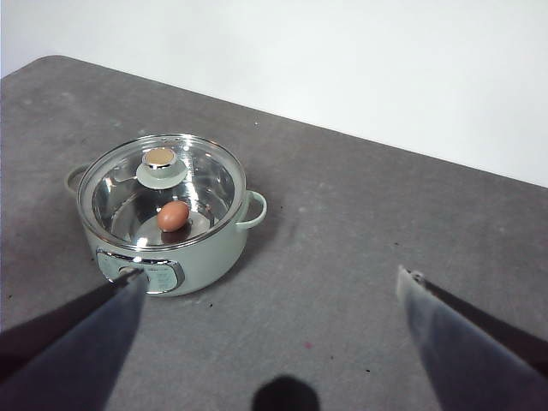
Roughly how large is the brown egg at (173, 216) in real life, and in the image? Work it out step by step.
Real size ≈ 4.6 cm
Opposite edges: (157, 216), (187, 216)
Size in pixels = 187 - 157 = 30 px
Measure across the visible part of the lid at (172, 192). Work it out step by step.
Real size ≈ 23.4 cm
Opposite edges: (78, 192), (244, 192)
Size in pixels = 244 - 78 = 166 px
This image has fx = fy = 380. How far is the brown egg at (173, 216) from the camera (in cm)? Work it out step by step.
Distance from the camera = focal length × real size / size in pixels = 380 × 4.6 / 30 = 58.3 cm
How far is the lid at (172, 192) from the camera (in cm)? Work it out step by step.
Distance from the camera = focal length × real size / size in pixels = 380 × 23.4 / 166 = 53.6 cm
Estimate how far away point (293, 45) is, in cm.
82.2
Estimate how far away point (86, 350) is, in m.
0.09
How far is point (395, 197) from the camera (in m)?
0.78
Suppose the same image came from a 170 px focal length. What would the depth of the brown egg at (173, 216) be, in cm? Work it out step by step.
Distance from the camera = focal length × real size / size in pixels = 170 × 4.6 / 30 = 26.1 cm
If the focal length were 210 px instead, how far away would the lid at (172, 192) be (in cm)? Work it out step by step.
Distance from the camera = focal length × real size / size in pixels = 210 × 23.4 / 166 = 29.6 cm
